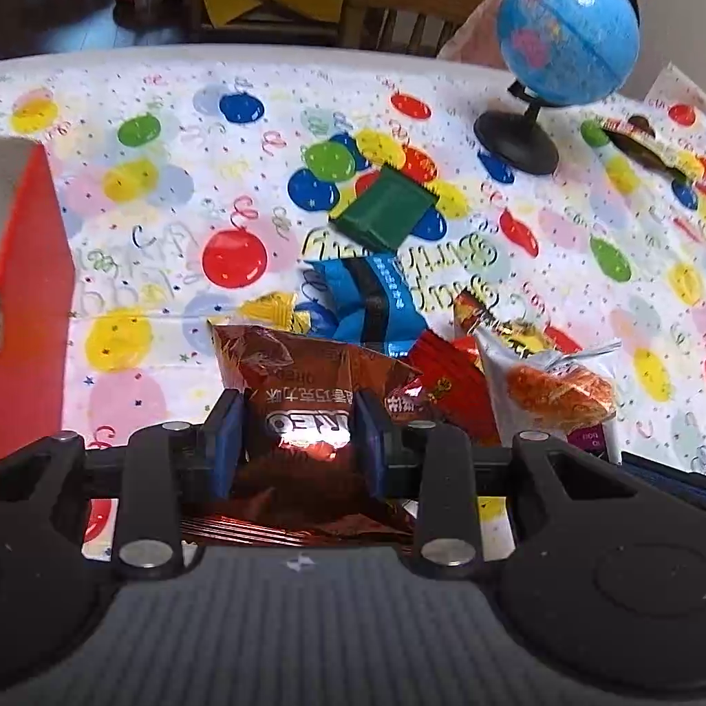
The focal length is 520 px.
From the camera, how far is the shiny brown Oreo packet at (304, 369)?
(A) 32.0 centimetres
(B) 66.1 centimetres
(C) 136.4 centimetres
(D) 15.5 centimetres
(D)

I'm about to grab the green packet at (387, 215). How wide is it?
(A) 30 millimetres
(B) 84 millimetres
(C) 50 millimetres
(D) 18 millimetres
(C)

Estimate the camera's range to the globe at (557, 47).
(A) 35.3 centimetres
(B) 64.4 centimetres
(A)

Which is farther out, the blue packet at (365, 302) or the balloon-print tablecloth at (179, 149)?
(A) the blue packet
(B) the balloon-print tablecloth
(B)

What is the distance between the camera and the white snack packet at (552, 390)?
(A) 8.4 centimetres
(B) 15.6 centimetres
(B)

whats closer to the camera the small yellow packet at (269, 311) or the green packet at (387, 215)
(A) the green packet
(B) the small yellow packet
(B)

